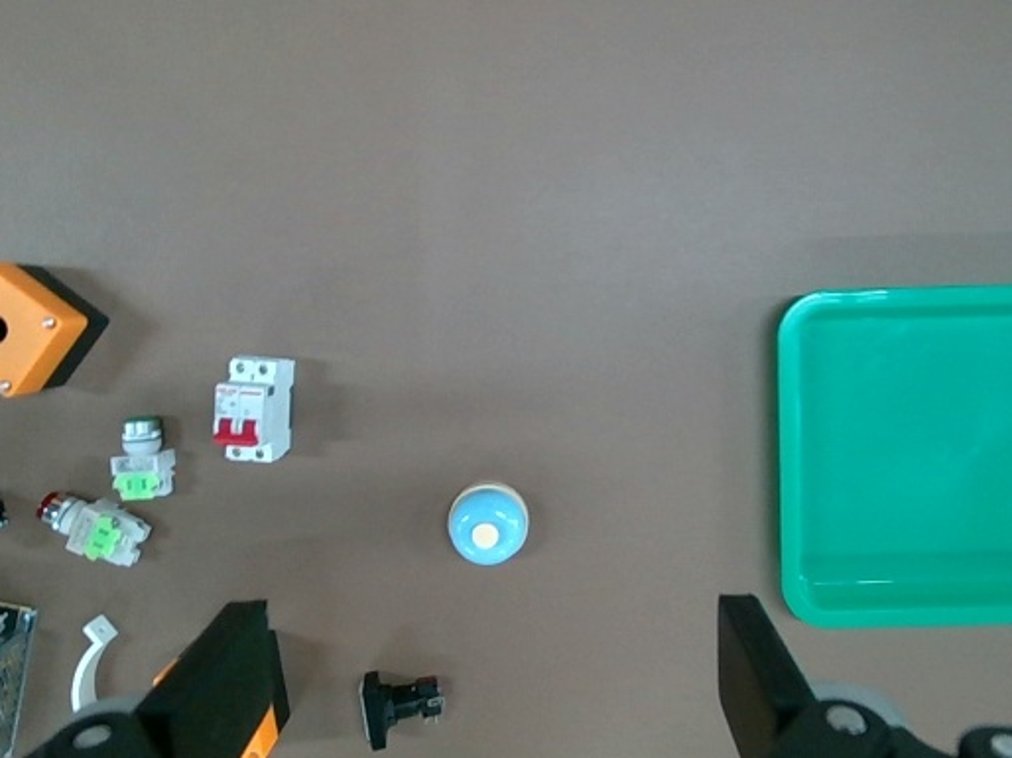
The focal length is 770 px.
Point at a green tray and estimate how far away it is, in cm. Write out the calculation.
Location: (975, 434)
Edge pixels: (972, 287), (978, 621)
Apparent size = √((978 - 972)² + (621 - 287)²) = 334 px
Physical size ≈ 26.4 cm
Distance from the camera = focal length × physical size / apparent size = 770 × 26.4 / 334 = 60.9 cm
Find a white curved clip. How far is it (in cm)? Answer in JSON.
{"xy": [99, 631], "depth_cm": 61.7}
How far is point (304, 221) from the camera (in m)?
0.608
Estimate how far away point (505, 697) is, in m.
0.628
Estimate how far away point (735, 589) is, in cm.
62.1
